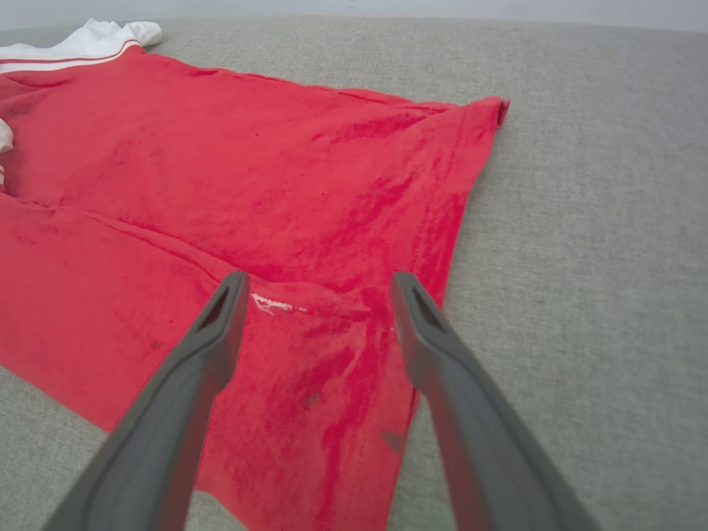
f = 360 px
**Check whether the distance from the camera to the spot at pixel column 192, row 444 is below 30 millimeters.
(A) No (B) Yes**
A

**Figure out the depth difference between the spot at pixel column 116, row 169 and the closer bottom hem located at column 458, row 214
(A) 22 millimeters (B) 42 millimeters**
B

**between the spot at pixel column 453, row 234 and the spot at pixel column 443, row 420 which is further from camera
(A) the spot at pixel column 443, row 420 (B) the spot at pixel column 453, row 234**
B

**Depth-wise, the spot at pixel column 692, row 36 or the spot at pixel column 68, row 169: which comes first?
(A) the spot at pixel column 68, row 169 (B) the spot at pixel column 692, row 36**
A

